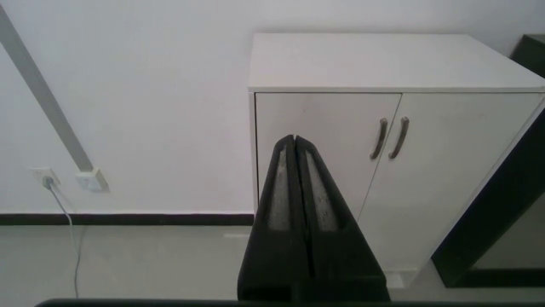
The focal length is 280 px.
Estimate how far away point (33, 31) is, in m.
0.65
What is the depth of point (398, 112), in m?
0.48
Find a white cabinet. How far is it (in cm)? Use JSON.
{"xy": [375, 63], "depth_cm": 51.8}
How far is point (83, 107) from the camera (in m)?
0.78
